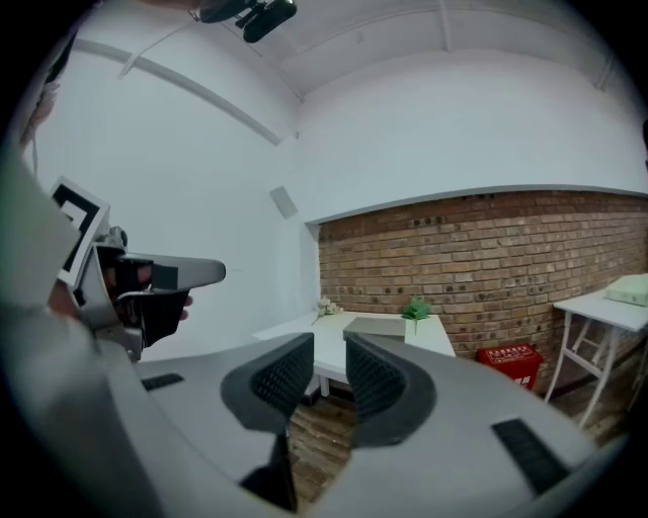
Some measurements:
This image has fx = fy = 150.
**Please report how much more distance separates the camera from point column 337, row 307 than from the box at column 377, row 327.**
43.5cm

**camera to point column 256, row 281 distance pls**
89.7cm

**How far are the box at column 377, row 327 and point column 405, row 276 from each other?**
44.6cm

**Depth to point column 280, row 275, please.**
105.7cm

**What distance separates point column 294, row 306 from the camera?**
101.8cm

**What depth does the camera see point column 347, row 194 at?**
95.4cm

